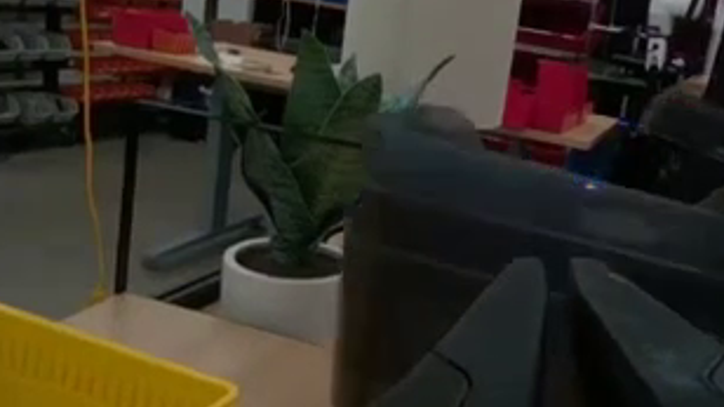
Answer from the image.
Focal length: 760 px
1. Depth estimate for the surface at column 530, row 102, please.
A: 441.9 centimeters
B: 256.9 centimeters
B: 256.9 centimeters
2. Depth estimate for the surface at column 193, row 396, please.
A: 32.0 centimeters
B: 239.1 centimeters
C: 62.5 centimeters
D: 122.3 centimeters
A: 32.0 centimeters
3. Depth estimate for the surface at column 55, row 391, please.
A: 35.3 centimeters
B: 52.8 centimeters
A: 35.3 centimeters
4. Depth estimate for the surface at column 666, row 50, please.
A: 44.7 centimeters
B: 144.0 centimeters
C: 258.7 centimeters
D: 80.2 centimeters
C: 258.7 centimeters
